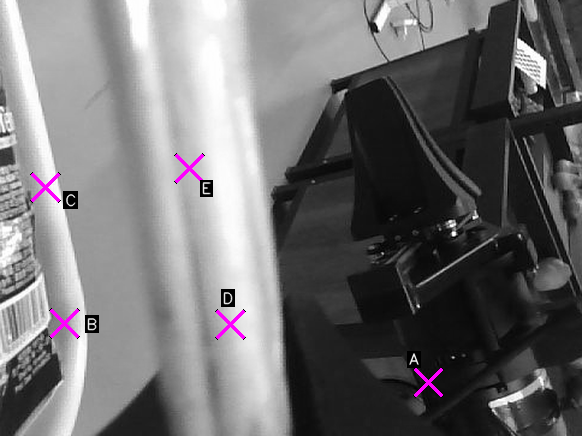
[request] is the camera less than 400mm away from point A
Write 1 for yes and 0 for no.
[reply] 1
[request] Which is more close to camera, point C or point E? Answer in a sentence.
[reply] Between point C and point E, the one closer to the camera is point E.
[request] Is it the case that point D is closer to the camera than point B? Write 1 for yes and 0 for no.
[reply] 1
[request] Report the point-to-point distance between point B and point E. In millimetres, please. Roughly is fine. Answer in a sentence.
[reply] Point E lies at a distance from point B of about 196mm.
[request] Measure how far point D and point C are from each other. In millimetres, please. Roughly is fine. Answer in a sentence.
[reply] The distance from point D to point C is 160mm.
